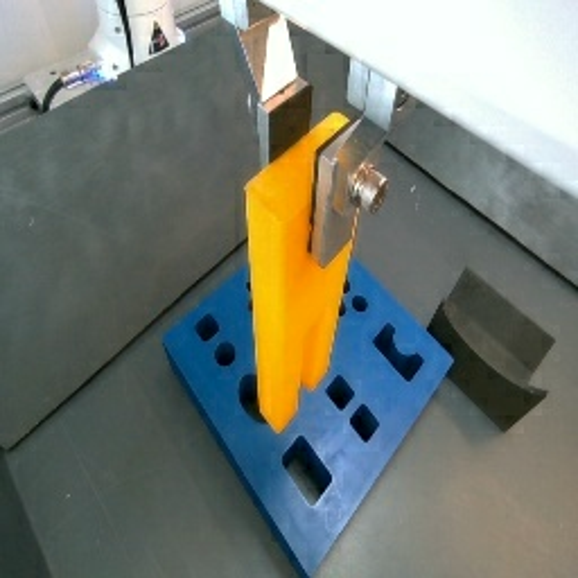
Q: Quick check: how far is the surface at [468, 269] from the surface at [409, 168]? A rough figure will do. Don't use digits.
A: Twenty-one centimetres.
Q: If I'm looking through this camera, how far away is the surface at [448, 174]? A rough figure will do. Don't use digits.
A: Fifty-nine centimetres.
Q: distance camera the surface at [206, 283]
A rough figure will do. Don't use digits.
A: Forty-eight centimetres.
